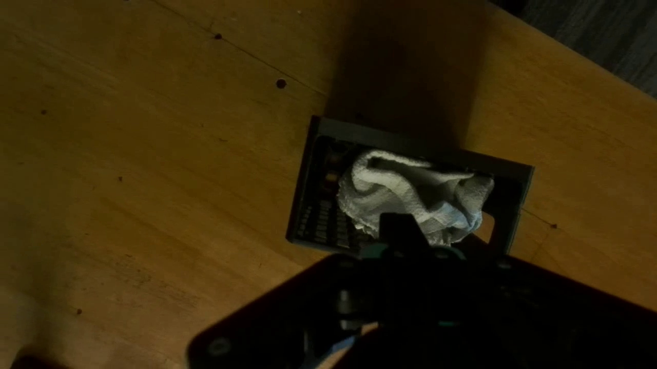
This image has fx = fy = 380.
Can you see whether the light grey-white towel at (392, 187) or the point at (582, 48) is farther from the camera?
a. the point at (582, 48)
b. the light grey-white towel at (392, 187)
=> a
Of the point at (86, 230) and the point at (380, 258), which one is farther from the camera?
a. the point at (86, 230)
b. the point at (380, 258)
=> a
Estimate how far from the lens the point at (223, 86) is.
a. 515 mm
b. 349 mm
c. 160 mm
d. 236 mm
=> b
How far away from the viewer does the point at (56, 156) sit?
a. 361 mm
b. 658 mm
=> a
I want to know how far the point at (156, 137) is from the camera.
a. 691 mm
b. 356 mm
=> b
